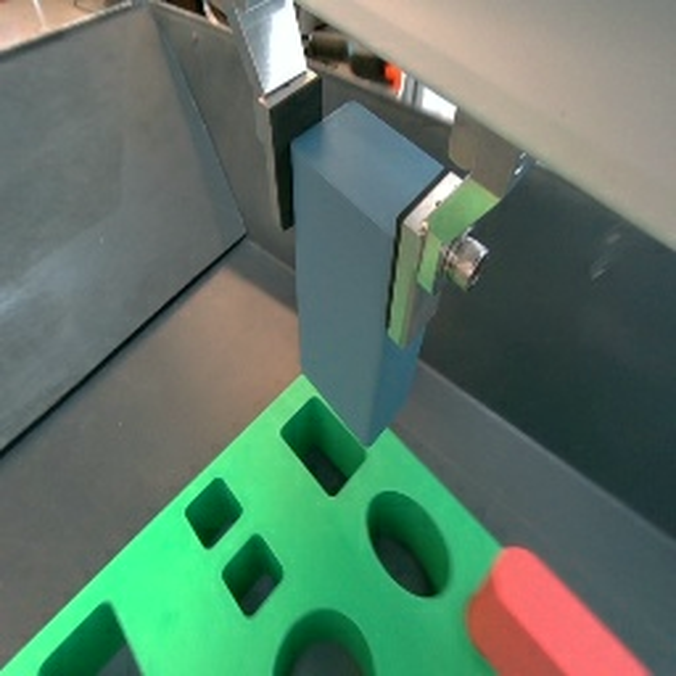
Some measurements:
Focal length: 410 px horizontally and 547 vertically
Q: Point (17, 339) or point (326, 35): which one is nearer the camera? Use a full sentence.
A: Between point (326, 35) and point (17, 339), the nearer to the camera turns out to be point (17, 339).
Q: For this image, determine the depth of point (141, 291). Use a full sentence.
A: The picture puts point (141, 291) at a depth of 0.389 meters.
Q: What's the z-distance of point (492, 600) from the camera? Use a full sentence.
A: The distance from the camera to point (492, 600) is 0.186 meters.
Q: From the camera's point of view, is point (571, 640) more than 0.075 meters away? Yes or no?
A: yes
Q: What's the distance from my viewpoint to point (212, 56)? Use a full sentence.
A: Looking through the camera, point (212, 56) is about 0.409 meters away.
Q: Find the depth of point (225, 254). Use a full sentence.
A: The picture puts point (225, 254) at a depth of 0.448 meters.
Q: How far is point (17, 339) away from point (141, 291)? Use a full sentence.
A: The straight-line distance between point (17, 339) and point (141, 291) is 0.101 meters.
